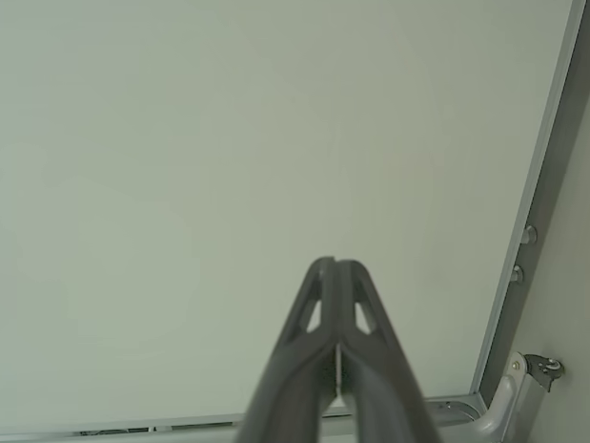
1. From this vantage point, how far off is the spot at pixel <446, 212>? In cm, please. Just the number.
77.2
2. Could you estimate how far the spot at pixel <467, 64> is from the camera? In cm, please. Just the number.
65.7
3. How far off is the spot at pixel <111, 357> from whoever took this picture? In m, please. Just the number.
0.870
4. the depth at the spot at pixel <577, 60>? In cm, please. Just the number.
73.3
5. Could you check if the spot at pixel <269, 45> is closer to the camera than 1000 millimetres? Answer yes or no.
Yes.
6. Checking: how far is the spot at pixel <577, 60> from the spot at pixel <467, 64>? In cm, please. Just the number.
22.7
